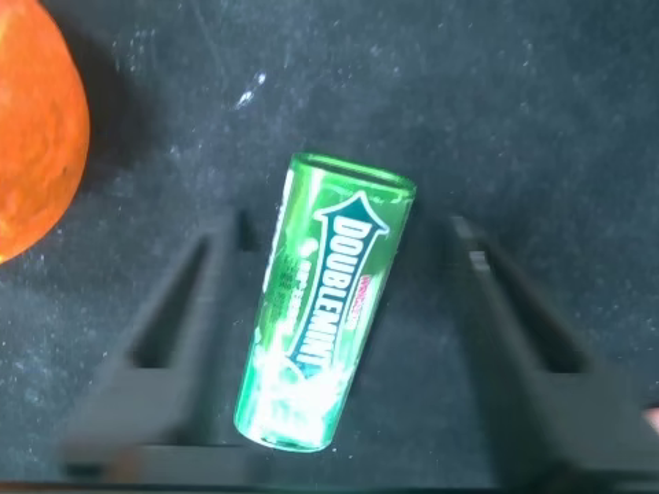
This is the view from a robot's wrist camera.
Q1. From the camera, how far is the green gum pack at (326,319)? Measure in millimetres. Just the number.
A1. 122

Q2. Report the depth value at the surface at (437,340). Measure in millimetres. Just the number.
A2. 133

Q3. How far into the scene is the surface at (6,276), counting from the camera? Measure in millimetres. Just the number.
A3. 122

